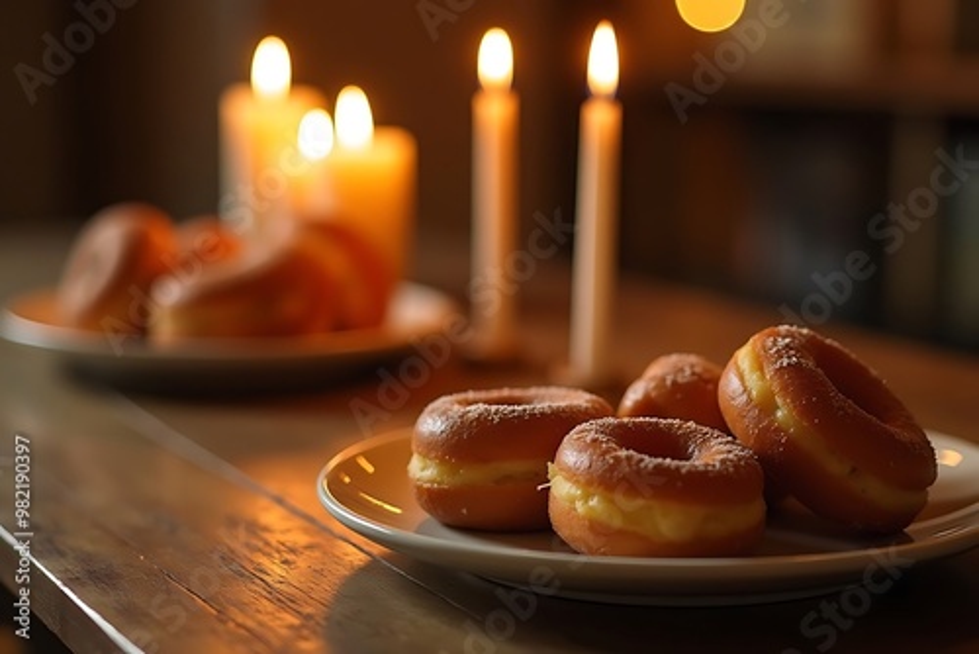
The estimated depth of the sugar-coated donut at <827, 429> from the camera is 82.7 centimeters.
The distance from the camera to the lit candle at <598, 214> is 122.1 centimeters.
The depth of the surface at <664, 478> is 79.6 centimeters.
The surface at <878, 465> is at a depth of 82.7 centimeters.
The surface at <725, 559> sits 80.0 centimeters from the camera.
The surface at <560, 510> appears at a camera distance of 82.3 centimeters.
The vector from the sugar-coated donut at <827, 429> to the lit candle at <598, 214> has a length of 41.0 centimeters.
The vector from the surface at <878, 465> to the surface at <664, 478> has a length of 8.3 centimeters.
